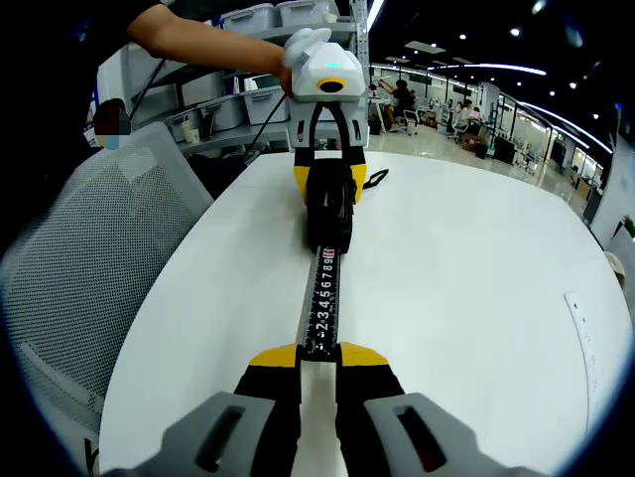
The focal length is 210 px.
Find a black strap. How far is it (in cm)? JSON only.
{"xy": [373, 181], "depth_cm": 35.5}
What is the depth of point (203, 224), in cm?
28.1
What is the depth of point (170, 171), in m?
0.265
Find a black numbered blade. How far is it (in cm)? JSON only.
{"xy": [320, 333], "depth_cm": 12.8}
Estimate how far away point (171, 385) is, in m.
0.114
